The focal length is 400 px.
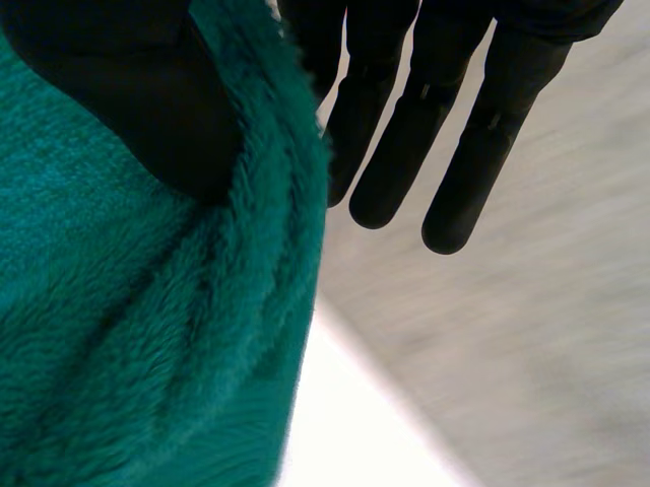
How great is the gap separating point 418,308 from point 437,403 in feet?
0.371

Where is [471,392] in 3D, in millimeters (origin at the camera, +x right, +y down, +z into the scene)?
(173, 175, 458)

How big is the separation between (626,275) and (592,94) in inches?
7.32

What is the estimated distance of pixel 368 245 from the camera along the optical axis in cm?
52.5

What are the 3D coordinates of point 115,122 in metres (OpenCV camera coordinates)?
(-0.032, -0.018, 0.061)

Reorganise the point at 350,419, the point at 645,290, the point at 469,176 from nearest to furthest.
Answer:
the point at 469,176 < the point at 645,290 < the point at 350,419

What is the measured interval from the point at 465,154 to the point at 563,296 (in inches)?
14.91

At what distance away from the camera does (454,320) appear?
471 mm

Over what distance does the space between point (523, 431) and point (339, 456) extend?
207 millimetres

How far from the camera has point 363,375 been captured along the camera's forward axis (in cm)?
51.1

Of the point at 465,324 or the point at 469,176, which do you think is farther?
the point at 465,324

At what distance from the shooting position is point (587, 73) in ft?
1.326

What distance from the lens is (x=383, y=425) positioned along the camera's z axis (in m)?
0.484

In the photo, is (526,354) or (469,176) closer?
(469,176)

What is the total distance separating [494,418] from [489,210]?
0.234 metres

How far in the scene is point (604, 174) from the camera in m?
0.401

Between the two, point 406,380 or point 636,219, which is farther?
point 406,380

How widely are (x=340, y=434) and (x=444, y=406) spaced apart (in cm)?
12.8

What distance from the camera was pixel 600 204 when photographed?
1.323 ft

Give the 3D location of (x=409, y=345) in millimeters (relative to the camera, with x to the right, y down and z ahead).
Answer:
(109, 130, 493)

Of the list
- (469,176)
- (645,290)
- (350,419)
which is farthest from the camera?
(350,419)

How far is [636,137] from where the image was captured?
388 mm

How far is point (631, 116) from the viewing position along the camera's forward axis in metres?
0.389
